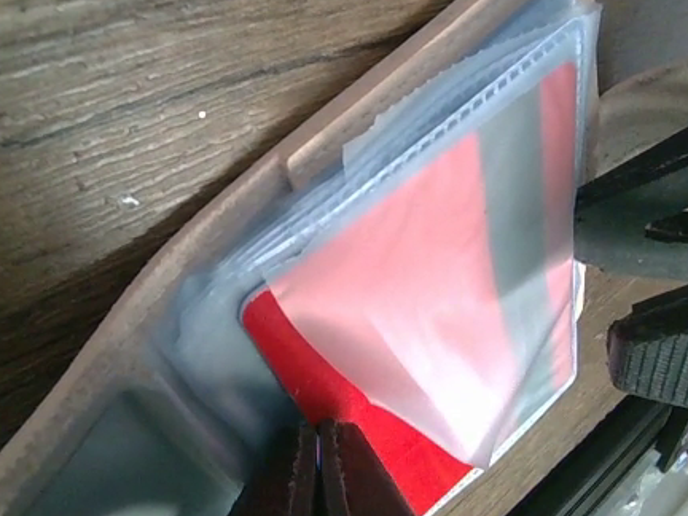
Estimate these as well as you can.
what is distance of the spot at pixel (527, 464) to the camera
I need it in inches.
8.1
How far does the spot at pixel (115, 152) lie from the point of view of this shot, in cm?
5.6
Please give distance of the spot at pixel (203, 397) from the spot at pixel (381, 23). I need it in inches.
1.9
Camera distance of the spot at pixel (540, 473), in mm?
225
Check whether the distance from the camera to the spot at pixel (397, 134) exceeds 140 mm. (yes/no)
no
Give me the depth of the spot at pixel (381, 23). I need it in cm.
7.1
